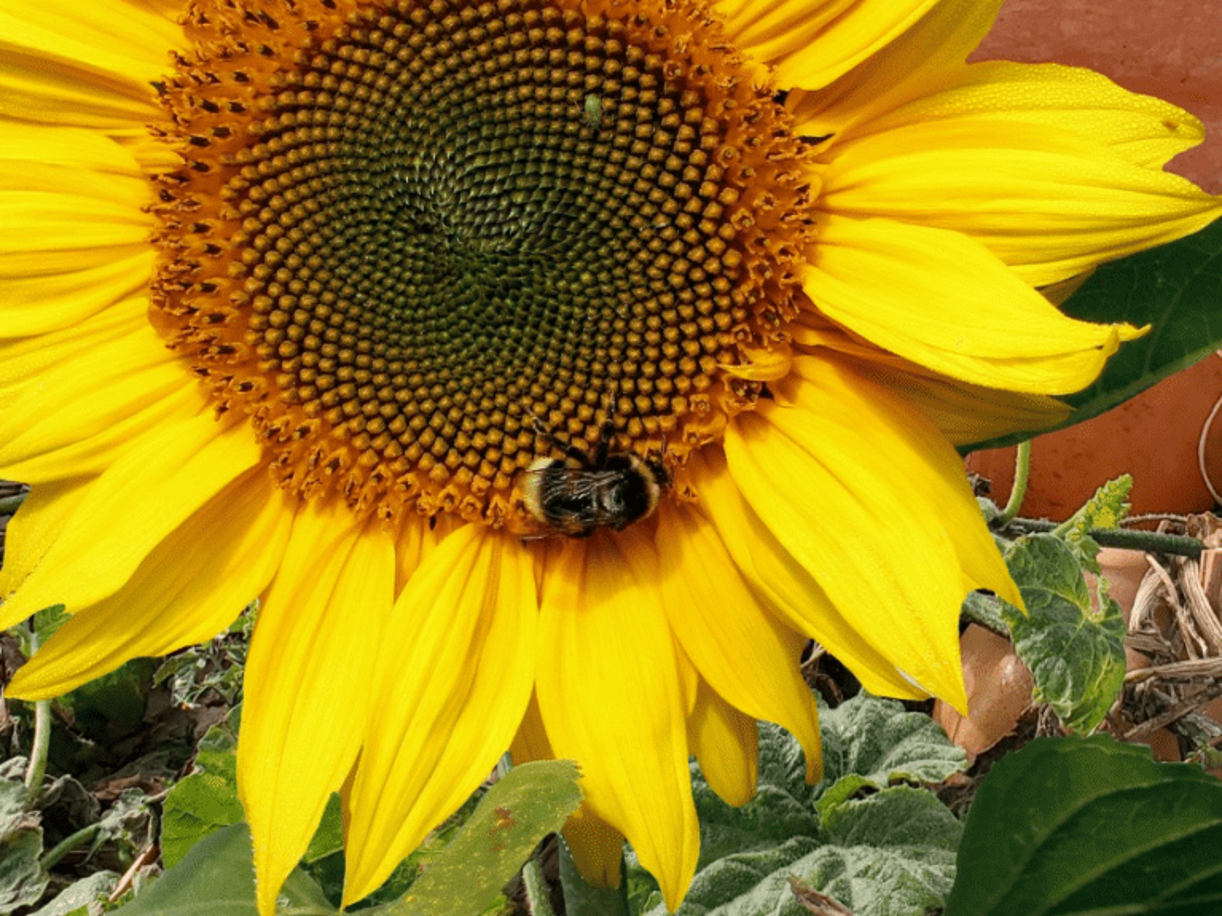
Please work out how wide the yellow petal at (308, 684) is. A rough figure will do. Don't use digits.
Seventeen millimetres
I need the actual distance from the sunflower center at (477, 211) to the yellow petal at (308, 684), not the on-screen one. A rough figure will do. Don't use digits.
Seventy-three millimetres
